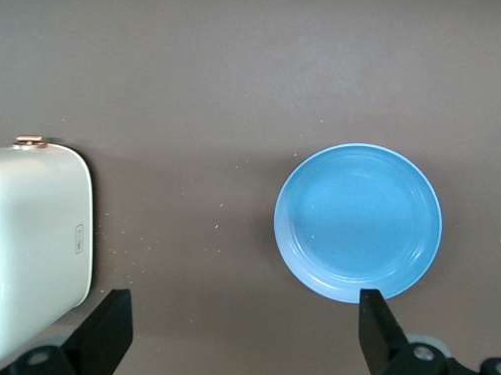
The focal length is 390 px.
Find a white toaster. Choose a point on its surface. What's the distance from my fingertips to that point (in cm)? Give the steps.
Where the fingertips would meet: at (247, 297), depth ~ 16.4 cm
White toaster: at (21, 204), depth ~ 40.0 cm
Forward = object depth - fingertip depth = 40.0 - 16.4 = 23.6 cm
Right of the fingertips ~ -25.1 cm
Down from the fingertips ~ -0.7 cm
Straight-line distance = sqrt(forward**2 + right**2 + down**2) = sqrt(23.6**2 + (-25.1)**2 + (-0.7)**2) = 34.5 cm
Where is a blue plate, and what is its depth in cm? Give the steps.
Pixel: (360, 222)
Opposite edges: (276, 235), (439, 209)
Apparent size = sqrt((439 - 276)**2 + (235 - 209)**2) = 165 px
Physical size ~ 19.7 cm
Distance from the camera = focal length * physical size / apparent size = 390 * 19.7 / 165 = 46.6 cm
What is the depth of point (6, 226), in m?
0.385
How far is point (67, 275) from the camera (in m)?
0.478
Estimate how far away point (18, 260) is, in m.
0.397
